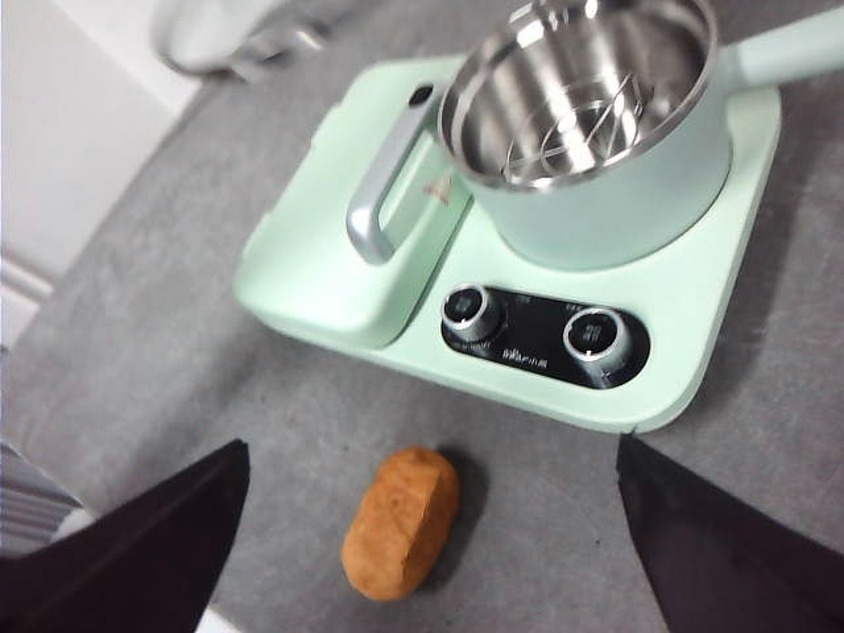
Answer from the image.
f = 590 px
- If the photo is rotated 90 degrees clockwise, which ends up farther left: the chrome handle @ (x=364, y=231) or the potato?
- the potato
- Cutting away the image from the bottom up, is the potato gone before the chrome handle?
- yes
